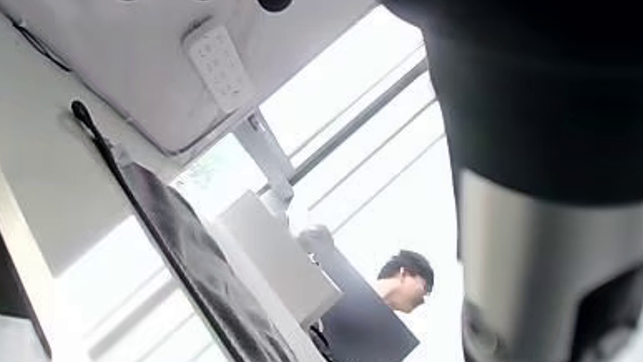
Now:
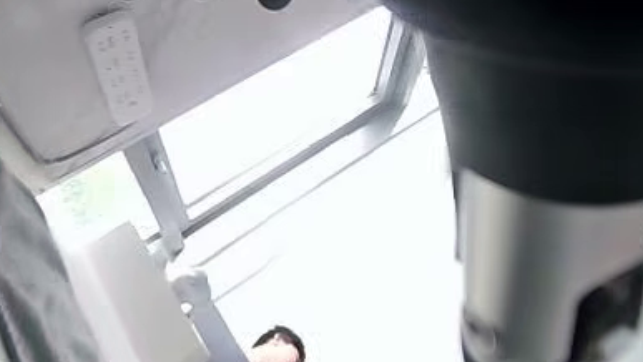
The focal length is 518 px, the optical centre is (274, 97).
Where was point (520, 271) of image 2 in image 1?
on the gripper
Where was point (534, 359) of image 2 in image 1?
on the gripper
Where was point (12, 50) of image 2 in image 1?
[131, 74]
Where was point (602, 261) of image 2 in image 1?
on the gripper
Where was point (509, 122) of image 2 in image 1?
on the gripper
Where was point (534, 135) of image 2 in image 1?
on the gripper
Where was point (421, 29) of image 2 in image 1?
on the gripper
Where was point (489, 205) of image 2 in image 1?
on the gripper
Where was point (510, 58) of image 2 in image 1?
on the gripper
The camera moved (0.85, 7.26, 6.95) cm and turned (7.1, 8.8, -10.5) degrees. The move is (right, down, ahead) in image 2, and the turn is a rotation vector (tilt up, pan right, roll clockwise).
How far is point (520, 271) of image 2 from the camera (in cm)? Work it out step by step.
Same point in image 1: it moves with the camera, so can't triangulate
Depth ≈ 6.6 cm
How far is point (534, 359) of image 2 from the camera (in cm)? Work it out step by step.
Same point in image 1: it moves with the camera, so can't triangulate
Depth ≈ 6.9 cm
